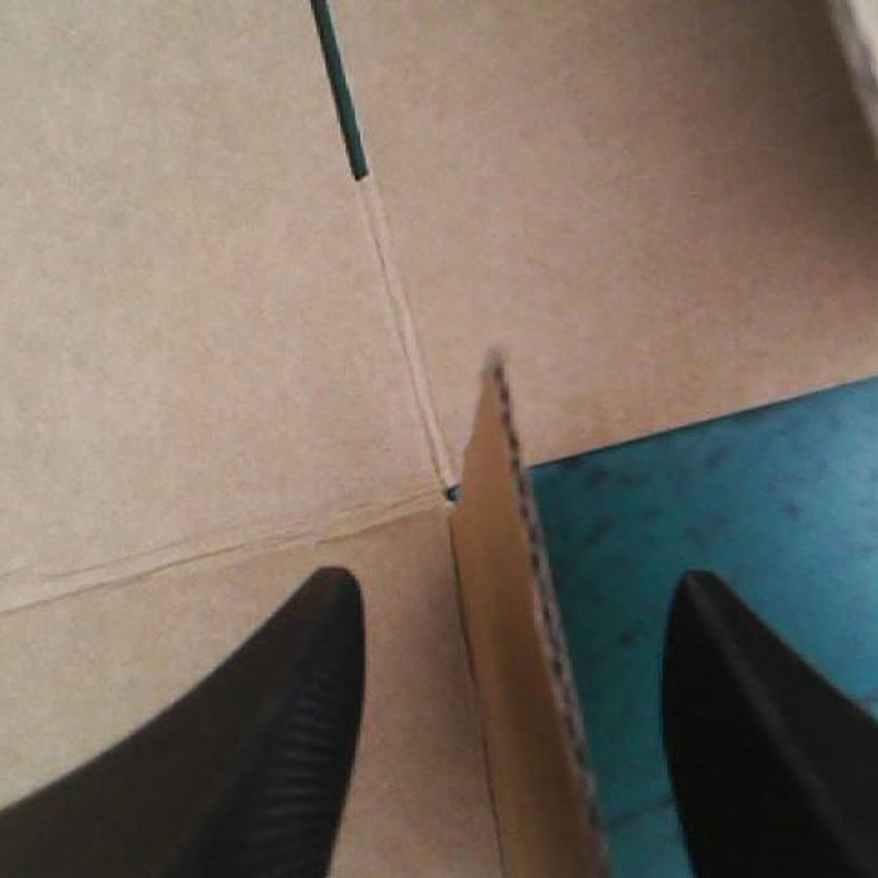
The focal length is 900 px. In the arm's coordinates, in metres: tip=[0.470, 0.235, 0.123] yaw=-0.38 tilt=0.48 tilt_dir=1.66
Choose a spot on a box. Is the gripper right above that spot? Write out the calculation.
Box: pixel (205, 342)
Going straight down, the gripper lands at: (560, 591)
Offset right in the picture ≈ -0.073 m
Offset up in the picture ≈ 0.045 m
Picture right, in the arm's axes = (cos(yaw), sin(yaw)) = (cos(-0.38), sin(-0.38)) = (0.929, -0.371)
Picture up, in the arm's axes = (-sin(yaw), cos(yaw)) = (0.371, 0.929)
Move = offset right × picture right + offset up × picture up = -0.073 × (0.929, -0.371) + 0.045 × (0.371, 0.929) = (-0.051, 0.069) m
New position = tip + move = (0.470, 0.235) + (-0.051, 0.069) = (0.419, 0.304) m
Distance to move = √((-0.051)² + 0.069²) = 0.086 m
Lined up (within 0.02 m)? 0.086 ≥ 0.02, so no
